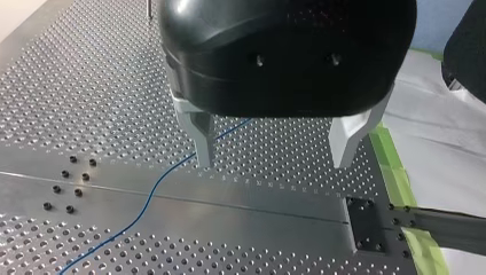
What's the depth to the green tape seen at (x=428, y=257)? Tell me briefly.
The green tape seen at (x=428, y=257) sits about 53.5 centimeters away.

